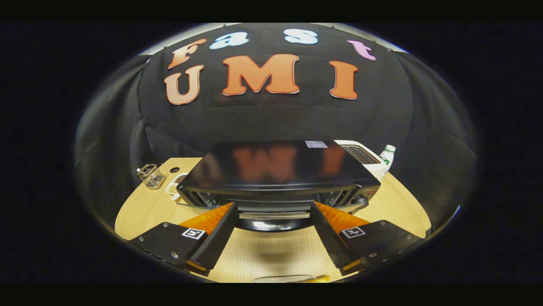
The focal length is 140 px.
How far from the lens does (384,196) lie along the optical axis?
1.289 feet

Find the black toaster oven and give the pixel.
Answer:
(280, 165)

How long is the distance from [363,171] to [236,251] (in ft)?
1.136

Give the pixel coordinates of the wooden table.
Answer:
(140,212)

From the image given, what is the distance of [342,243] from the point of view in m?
0.063

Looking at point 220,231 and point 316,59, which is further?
point 316,59

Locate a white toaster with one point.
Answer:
(360, 154)

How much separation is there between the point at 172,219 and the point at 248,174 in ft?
1.169

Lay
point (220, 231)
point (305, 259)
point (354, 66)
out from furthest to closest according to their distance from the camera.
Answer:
point (354, 66) > point (305, 259) > point (220, 231)

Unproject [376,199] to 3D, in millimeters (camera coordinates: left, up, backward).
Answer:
(-374, -173, -392)

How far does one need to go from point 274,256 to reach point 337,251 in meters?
0.256

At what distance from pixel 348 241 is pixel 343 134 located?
0.816 meters

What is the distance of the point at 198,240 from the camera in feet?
0.203

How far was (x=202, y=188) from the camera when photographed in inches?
8.01

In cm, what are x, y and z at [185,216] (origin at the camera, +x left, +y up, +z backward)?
(29.0, -21.2, -34.3)

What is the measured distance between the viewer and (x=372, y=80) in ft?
1.844

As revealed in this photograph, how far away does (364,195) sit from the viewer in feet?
0.697

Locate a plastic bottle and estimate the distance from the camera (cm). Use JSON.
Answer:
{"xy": [387, 155], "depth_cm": 42.0}

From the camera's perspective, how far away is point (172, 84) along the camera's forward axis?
580mm

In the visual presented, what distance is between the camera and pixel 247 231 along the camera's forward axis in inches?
12.21

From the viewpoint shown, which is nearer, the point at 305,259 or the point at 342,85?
the point at 305,259

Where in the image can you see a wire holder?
(150, 175)
